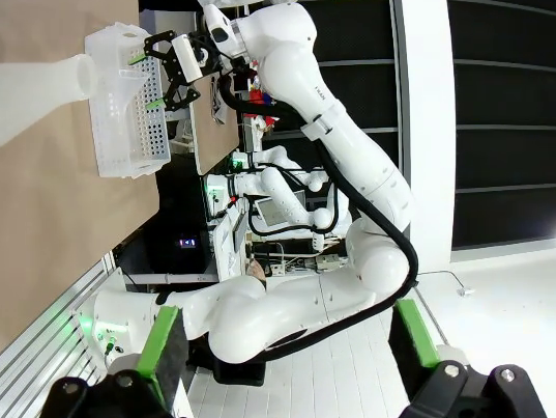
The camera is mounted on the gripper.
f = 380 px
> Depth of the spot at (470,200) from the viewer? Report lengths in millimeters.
4455
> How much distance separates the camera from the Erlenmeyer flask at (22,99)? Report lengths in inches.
12.3
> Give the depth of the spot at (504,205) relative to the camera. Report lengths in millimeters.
4449
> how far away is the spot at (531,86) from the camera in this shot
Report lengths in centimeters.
397.2
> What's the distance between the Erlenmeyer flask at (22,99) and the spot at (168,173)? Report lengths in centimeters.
222.7
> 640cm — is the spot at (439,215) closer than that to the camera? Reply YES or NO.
YES
